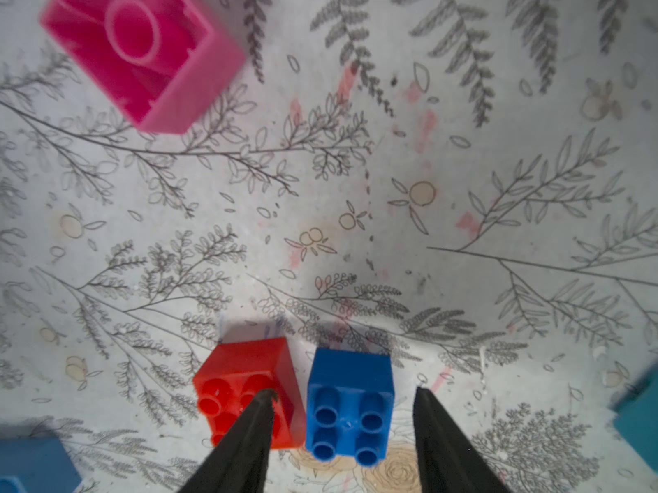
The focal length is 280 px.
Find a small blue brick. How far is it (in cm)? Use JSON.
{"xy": [350, 409], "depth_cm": 10.1}
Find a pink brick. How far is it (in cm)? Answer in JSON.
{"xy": [140, 56], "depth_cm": 7.1}
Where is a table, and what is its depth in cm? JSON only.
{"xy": [378, 213], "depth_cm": 9.9}
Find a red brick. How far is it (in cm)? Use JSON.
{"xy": [246, 367], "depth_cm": 10.3}
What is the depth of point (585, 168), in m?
0.090
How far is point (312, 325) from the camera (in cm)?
11.4
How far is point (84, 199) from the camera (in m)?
0.105
